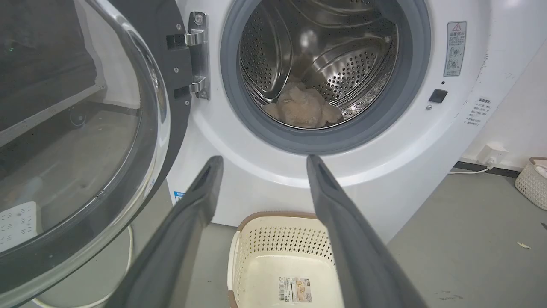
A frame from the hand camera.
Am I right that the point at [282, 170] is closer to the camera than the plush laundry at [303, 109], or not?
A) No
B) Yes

B

